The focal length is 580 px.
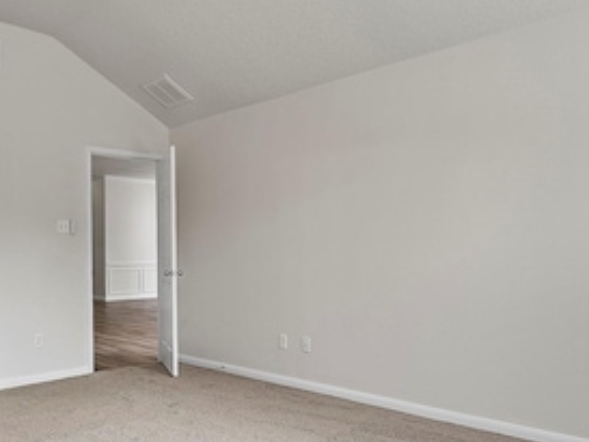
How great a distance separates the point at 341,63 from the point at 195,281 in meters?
2.54

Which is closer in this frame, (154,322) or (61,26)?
(61,26)

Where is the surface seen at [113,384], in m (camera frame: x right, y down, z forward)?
(-1.53, 1.37, 4.62)

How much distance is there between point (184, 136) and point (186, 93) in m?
0.71

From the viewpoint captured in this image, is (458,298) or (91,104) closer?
(458,298)

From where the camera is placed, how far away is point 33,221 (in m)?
4.65

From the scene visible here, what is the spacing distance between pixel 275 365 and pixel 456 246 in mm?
1885

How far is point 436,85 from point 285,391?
254 centimetres

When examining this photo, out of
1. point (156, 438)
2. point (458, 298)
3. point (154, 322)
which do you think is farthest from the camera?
point (154, 322)

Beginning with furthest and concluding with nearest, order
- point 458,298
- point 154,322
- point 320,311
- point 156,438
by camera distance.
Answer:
point 154,322
point 320,311
point 458,298
point 156,438

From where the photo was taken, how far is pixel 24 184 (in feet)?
15.1

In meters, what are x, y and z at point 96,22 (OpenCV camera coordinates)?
(-1.56, -1.54, 4.38)

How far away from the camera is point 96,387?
4.53 meters

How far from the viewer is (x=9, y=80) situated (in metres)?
4.54

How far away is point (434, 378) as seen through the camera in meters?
4.05

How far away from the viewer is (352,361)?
4466mm

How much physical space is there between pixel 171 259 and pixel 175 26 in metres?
2.03

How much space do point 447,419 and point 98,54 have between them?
12.9ft

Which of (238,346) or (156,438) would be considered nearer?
(156,438)

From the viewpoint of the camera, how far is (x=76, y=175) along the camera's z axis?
4978 millimetres

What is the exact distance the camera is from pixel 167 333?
5.21 metres

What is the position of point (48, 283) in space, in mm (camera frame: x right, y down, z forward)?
(-2145, 541, 4734)

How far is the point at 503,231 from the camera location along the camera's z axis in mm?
3813
